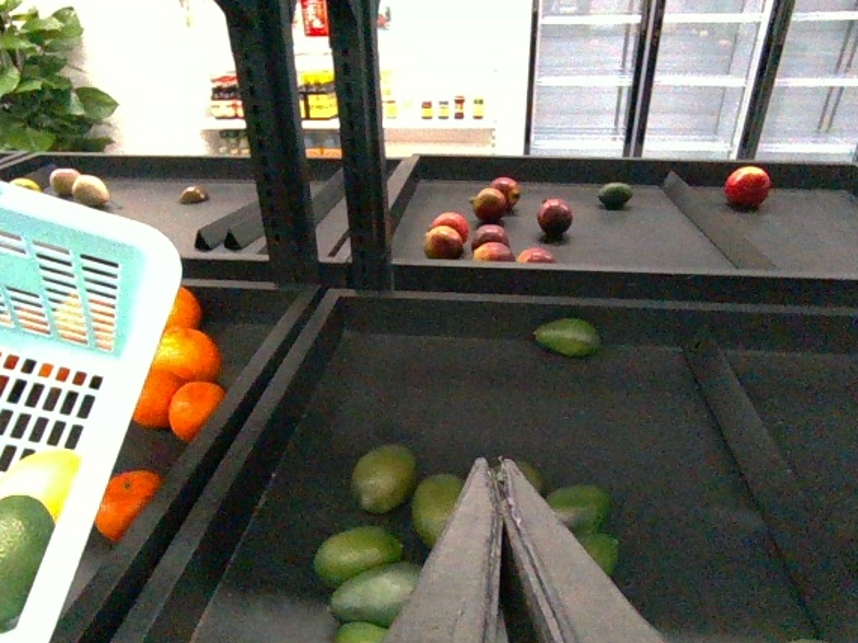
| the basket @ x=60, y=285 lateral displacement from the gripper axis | 27.8 cm to the left |
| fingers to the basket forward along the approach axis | 31.8 cm |
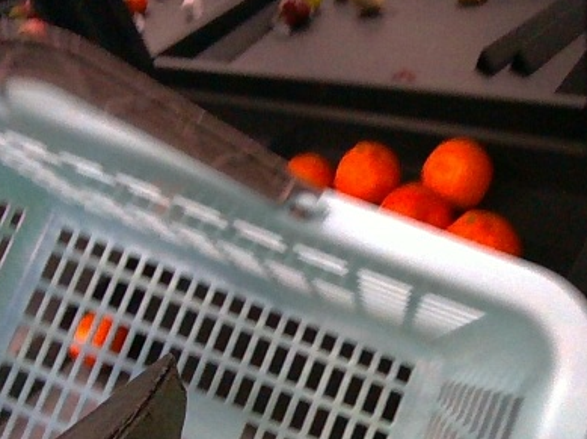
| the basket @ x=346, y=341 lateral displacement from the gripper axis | 2.5 cm to the left |
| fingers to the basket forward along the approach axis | 25.4 cm |
